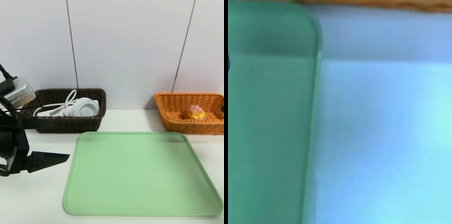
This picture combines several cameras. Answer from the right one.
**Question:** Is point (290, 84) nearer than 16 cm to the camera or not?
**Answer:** no

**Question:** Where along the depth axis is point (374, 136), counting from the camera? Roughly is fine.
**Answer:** 31 cm

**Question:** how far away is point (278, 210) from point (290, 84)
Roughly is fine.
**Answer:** 9 cm

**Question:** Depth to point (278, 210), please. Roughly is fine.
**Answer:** 30 cm

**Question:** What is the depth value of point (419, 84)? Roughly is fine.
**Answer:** 32 cm

